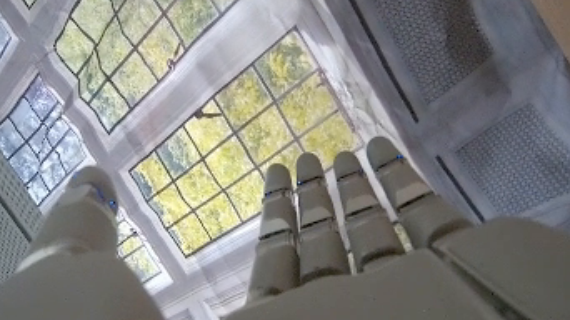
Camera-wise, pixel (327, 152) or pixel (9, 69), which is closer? Pixel (327, 152)
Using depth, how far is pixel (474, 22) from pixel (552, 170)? About 0.191 m
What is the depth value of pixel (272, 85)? About 0.495 m
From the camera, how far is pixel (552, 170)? About 0.472 m
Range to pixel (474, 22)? About 0.480 m
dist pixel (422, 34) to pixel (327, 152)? About 0.172 m
